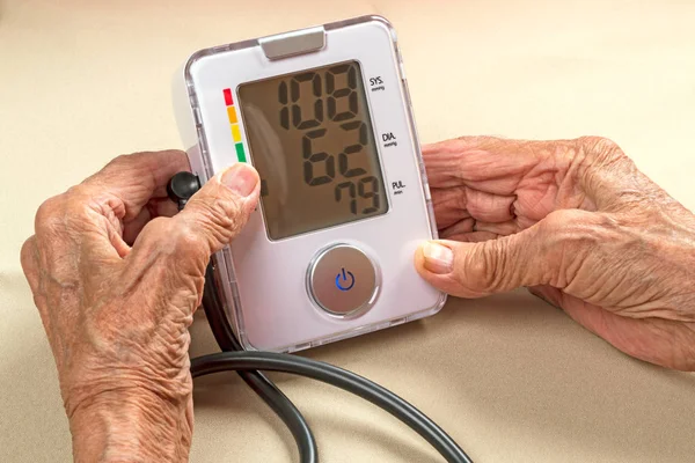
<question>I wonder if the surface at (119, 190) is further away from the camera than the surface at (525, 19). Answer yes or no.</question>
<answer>no</answer>
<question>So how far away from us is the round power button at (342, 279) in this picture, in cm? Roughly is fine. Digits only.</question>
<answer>58</answer>
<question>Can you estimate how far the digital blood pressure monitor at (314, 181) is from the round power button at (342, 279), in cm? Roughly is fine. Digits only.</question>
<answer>4</answer>
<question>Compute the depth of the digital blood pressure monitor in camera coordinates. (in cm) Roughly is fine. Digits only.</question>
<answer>58</answer>
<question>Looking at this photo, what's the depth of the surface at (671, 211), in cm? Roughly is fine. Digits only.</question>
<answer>58</answer>
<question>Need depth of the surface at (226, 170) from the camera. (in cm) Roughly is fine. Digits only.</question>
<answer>55</answer>
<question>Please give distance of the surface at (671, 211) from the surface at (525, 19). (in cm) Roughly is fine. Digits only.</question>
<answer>23</answer>
